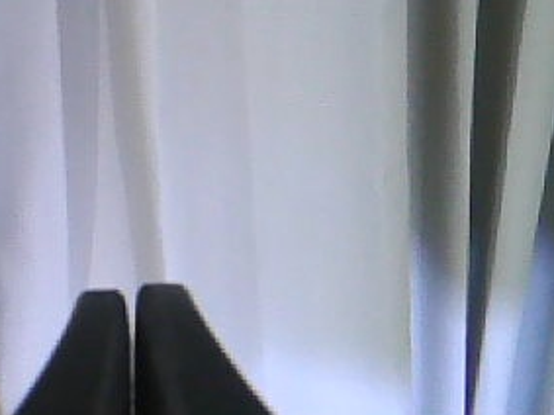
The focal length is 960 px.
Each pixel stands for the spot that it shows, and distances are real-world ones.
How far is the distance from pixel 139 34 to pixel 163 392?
70.1cm

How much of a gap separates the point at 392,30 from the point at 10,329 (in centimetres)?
44.2

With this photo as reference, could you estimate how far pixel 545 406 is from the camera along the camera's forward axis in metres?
1.18

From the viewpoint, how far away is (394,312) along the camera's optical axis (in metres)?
0.93

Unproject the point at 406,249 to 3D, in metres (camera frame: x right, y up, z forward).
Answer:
(0.114, -0.037, 0.916)

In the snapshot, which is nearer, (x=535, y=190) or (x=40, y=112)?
(x=40, y=112)

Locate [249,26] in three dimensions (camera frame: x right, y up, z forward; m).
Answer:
(-0.022, 0.157, 0.841)

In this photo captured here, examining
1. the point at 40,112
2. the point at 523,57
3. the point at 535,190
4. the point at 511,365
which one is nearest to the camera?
the point at 40,112

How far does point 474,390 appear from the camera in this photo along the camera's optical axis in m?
1.14

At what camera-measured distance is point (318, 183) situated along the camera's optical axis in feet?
2.92

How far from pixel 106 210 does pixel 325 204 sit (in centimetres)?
19.8

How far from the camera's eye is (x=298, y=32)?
0.84m

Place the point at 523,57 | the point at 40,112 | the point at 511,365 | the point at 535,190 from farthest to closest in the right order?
the point at 511,365
the point at 535,190
the point at 523,57
the point at 40,112

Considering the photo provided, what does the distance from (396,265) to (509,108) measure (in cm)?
19.7

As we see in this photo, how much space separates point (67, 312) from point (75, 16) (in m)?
0.28

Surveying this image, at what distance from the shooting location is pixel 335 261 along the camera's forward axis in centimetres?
91.5

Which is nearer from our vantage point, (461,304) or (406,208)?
(406,208)

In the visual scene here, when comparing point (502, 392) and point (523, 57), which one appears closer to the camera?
point (523, 57)

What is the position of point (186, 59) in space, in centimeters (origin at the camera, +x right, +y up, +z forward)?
(-7.4, 12.3, 80.7)

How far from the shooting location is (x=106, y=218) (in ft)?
2.91

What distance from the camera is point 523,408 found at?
1.20m

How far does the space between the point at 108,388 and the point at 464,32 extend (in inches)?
34.33

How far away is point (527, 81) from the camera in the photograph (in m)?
0.97
